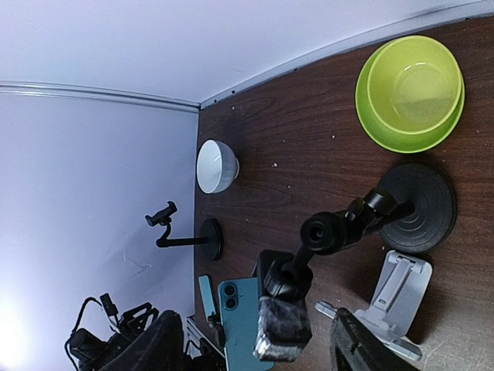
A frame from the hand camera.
1. how far do I still have to push forward to be even with the phone at x=239, y=294
7.0 inches
2. Which way is the phone at x=239, y=294 from the gripper, left or right?
left
